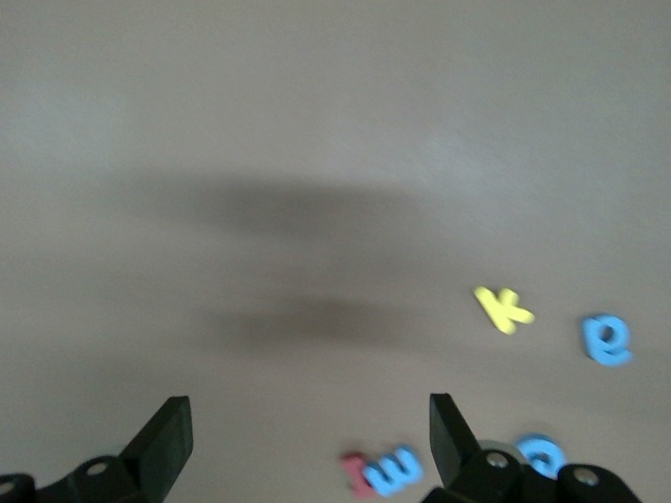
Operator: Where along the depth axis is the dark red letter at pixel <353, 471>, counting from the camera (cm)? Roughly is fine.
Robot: 29 cm or so.
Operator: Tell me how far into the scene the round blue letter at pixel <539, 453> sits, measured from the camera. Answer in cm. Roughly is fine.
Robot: Depth: 28 cm.
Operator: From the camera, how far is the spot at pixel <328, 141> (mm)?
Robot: Around 263 mm.
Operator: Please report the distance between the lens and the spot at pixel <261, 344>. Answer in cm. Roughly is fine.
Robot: 29 cm.
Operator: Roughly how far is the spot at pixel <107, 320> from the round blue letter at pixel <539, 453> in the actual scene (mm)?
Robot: Around 324 mm.
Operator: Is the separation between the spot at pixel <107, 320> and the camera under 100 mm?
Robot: no
